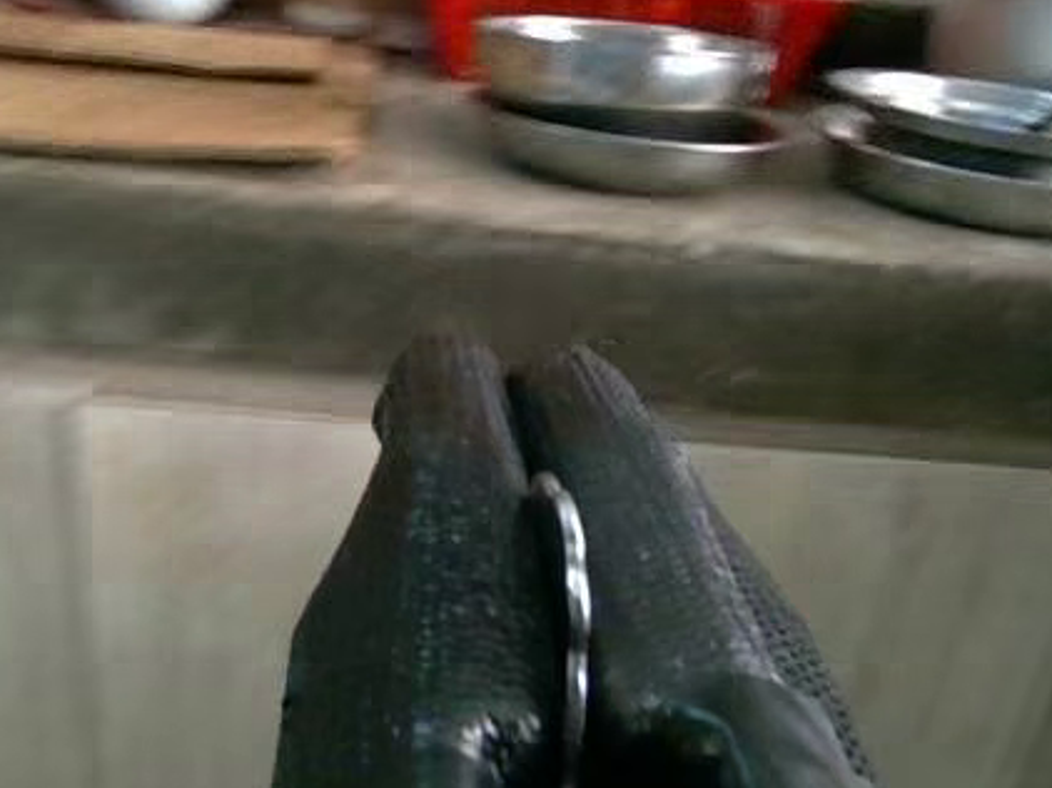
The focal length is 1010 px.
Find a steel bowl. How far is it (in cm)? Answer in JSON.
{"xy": [542, 61], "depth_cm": 45.6}
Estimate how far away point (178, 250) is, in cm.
39.2
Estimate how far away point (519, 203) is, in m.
0.406
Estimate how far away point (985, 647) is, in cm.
44.6
